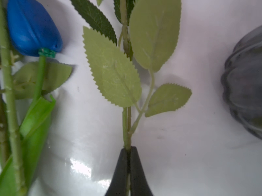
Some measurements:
Does the blue bud at 31,28 sit on the left-hand side of the gripper in this picture?
a) No
b) Yes
b

Tell me whether the blue bud at 31,28 is above or below the gripper axis in the wrist view, and how far.
a) 92 millimeters down
b) 92 millimeters up
b

How far forward of the tool tip is the blue bud at 31,28, along the tool axis?
a) 24 millimeters
b) 52 millimeters
c) 5 millimeters
d) 11 millimeters
a

